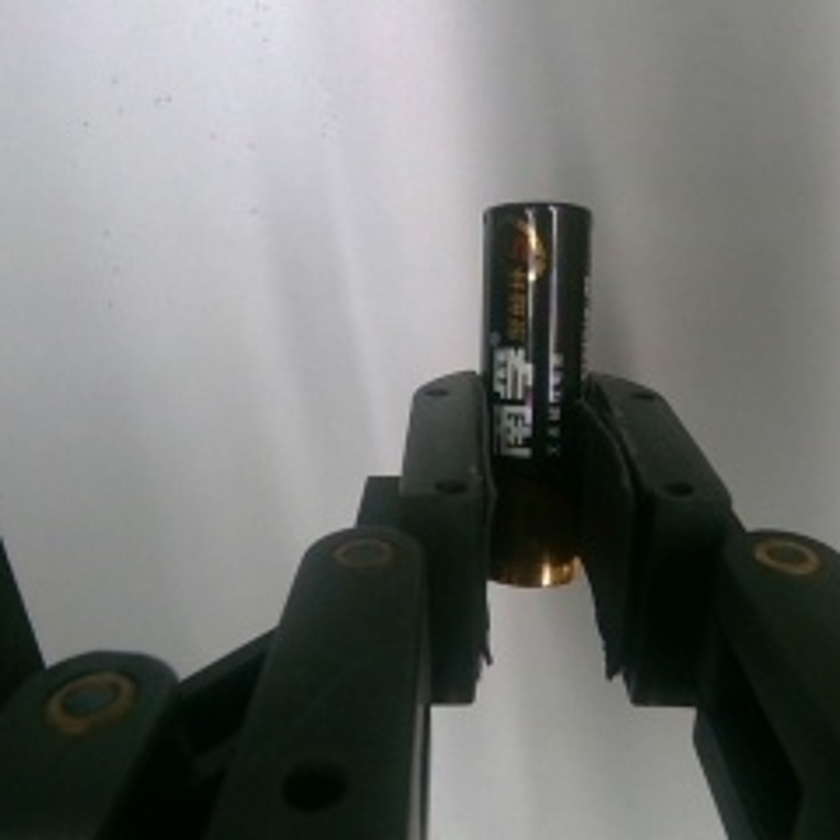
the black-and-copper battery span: 4.9 cm
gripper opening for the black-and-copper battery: 1.2 cm
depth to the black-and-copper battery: 9.3 cm
